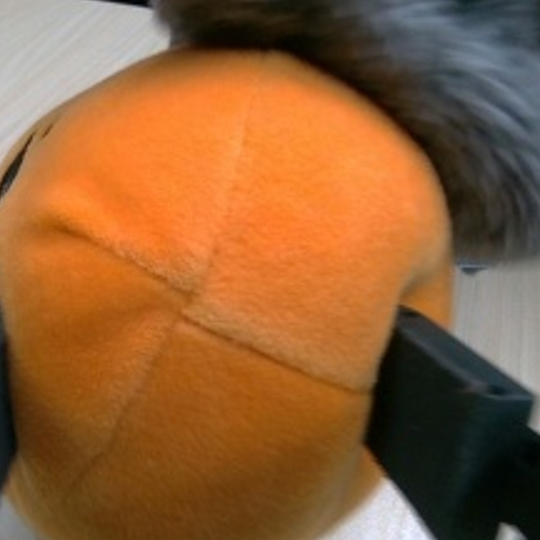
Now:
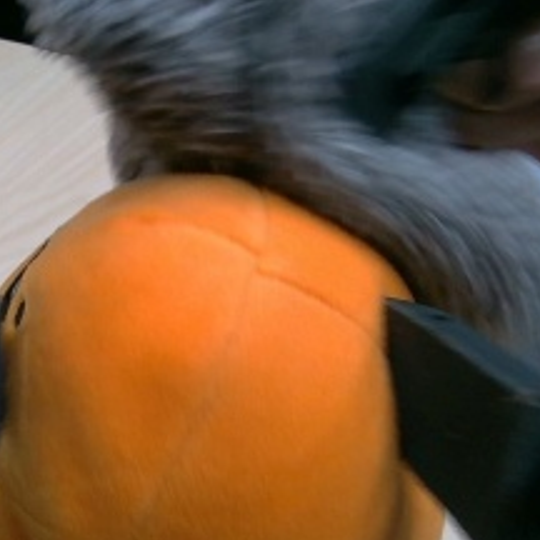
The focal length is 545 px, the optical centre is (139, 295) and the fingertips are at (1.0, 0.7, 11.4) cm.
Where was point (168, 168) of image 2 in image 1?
[197, 43]
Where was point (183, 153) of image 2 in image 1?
[219, 23]
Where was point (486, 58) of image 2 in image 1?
out of view
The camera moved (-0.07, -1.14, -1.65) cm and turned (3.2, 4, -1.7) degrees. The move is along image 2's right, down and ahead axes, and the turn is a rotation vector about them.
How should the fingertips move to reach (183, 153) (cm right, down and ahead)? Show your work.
In image 1: (219, 23)
Lens distortion: small
Without the rotation = (219, 23) rotated by (-3.2, -4, 1.7) degrees = (186, 64)
Parallax in y = 64 - 153 = -89 px
Pixels from centre = 64 - 295 = -231 px
Depth = (focal length * move down - pixels from centre * move ahead) / parallax = (545 * (-1.14) - (-231) * (-1.65)) / (-89) = (-621.3 - 381.15) / (-89) = -1002.45 / (-89) = 11.3 cm
Right of the camera = (x - centre x) * depth / focal length = (183 - 139) * 11.3 / 545 = 0.9 cm
Down from the camera = (y - centre y) * depth / focal length = (153 - 295) * 11.3 / 545 = -2.9 cm
From the fingertips = (right, down, depth) - fingertips = (0.9, -2.9, 11.3) - (1.0, 0.7, 11.4) = (-0.1, -3.6, -0.1) cm
If I closed now, would that point be between the fingertips? no
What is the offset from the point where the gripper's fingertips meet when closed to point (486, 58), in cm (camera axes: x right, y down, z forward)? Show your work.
In image 1: out of view, so can't triangulate
Depth by eye: about 14.2 cm
Right of the camera = (x - centre x) * depth / focal length = (486 - 139) * 14.2 / 545 = 9.0 cm
Down from the camera = (y - centre y) * depth / focal length = (58 - 295) * 14.2 / 545 = -6.2 cm
From the fingertips = (right, down, depth) - fingertips = (9.0, -6.2, 14.2) - (1.0, 0.7, 11.4) = (8.0, -6.9, 2.8) cm
If I closed now, would that point be between the fingertips? no
